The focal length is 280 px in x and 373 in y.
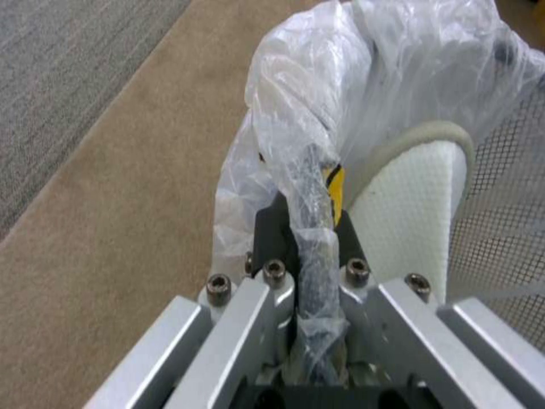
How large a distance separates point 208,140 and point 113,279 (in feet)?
0.821

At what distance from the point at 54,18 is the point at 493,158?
0.830 metres

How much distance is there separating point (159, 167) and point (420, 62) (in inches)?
17.68

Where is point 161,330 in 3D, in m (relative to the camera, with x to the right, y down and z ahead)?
(-0.030, 0.025, 0.074)

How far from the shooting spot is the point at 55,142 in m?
0.476

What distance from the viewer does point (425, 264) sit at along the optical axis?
15.3cm

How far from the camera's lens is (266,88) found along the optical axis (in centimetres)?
10.3

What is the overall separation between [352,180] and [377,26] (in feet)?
0.198

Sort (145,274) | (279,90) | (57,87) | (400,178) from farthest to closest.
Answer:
(57,87)
(145,274)
(400,178)
(279,90)

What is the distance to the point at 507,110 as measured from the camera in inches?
6.21

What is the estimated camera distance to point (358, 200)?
0.508ft

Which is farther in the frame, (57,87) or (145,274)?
(57,87)

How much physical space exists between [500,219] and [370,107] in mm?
132

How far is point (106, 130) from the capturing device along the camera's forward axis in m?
0.500

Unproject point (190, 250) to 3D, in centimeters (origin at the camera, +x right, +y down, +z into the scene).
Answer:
(-12.9, 5.3, 42.8)

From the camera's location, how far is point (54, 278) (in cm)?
37.4

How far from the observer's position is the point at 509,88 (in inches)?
5.94

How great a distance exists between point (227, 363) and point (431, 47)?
132 millimetres

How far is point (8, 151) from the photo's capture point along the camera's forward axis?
1.481 ft

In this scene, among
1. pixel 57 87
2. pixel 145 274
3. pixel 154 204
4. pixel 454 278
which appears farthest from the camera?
pixel 57 87

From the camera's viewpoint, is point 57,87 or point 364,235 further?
point 57,87

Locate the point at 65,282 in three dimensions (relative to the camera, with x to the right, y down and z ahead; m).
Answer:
(-0.288, 0.080, 0.375)
